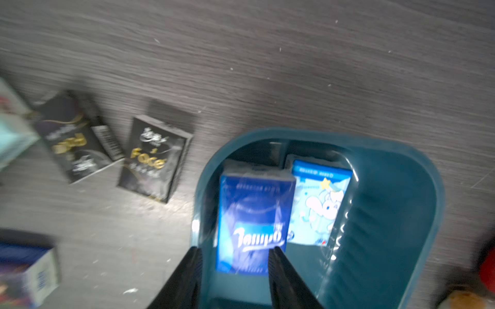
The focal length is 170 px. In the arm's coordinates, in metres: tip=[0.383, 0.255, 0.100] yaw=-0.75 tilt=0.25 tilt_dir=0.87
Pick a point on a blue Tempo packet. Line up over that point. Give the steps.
Blue Tempo packet: pixel (254, 214)
Where the gripper would land: (241, 225)
Gap right in the image ≈ 0.009 m
Gap up in the image ≈ 0.008 m
Image right, in the arm's axes = (cos(yaw), sin(yaw)) = (cos(-0.75), sin(-0.75)) = (0.732, -0.682)
Image up, in the arm's axes = (-sin(yaw), cos(yaw)) = (0.682, 0.732)
Move = gap right × image right + gap up × image up = 0.009 × (0.732, -0.682) + 0.008 × (0.682, 0.732) = (0.012, 0.000) m
New position = tip + move = (0.383, 0.255) + (0.012, 0.000) = (0.395, 0.255) m
Distance to move = √(0.012² + 0.000²) = 0.012 m
Lined up before the move (within 0.02 m)? 0.012 < 0.02, so yes
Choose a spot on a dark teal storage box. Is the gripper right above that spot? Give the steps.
Dark teal storage box: pixel (401, 214)
Where the gripper would land: (241, 225)
Gap right in the image ≈ 0.124 m
Gap up in the image ≈ 0.002 m
Image right, in the arm's axes = (cos(yaw), sin(yaw)) = (cos(-0.75), sin(-0.75)) = (0.732, -0.682)
Image up, in the arm's axes = (-sin(yaw), cos(yaw)) = (0.682, 0.732)
Move = gap right × image right + gap up × image up = 0.124 × (0.732, -0.682) + 0.002 × (0.682, 0.732) = (0.092, -0.083) m
New position = tip + move = (0.383, 0.255) + (0.092, -0.083) = (0.475, 0.172) m
Distance to move = √(0.092² + (-0.083)²) = 0.124 m
Lined up (within 0.02 m)? 0.124 ≥ 0.02, so no
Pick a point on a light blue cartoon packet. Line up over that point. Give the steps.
Light blue cartoon packet: pixel (318, 203)
Where the gripper would land: (241, 225)
Gap right in the image ≈ 0.066 m
Gap up in the image ≈ 0.001 m
Image right, in the arm's axes = (cos(yaw), sin(yaw)) = (cos(-0.75), sin(-0.75)) = (0.732, -0.682)
Image up, in the arm's axes = (-sin(yaw), cos(yaw)) = (0.682, 0.732)
Move = gap right × image right + gap up × image up = 0.066 × (0.732, -0.682) + 0.001 × (0.682, 0.732) = (0.049, -0.044) m
New position = tip + move = (0.383, 0.255) + (0.049, -0.044) = (0.432, 0.211) m
Distance to move = √(0.049² + (-0.044)²) = 0.066 m
Lined up before the move (within 0.02 m)? 0.066 ≥ 0.02, so no
